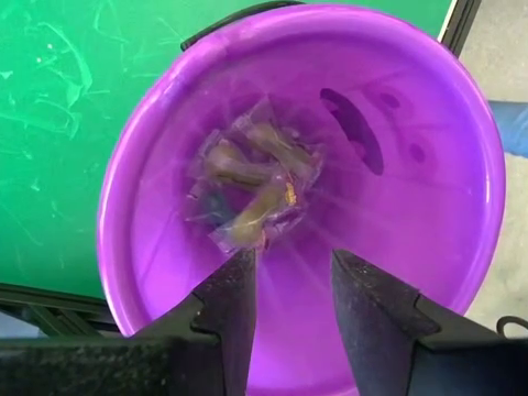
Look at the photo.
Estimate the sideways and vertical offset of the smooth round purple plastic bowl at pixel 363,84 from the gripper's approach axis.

Aligning the claw with the smooth round purple plastic bowl at pixel 363,84 in the end effector's frame takes 1.4 in to the right and 2.0 in up.

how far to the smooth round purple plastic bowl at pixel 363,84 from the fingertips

About 3.9 in from the smooth round purple plastic bowl at pixel 363,84.

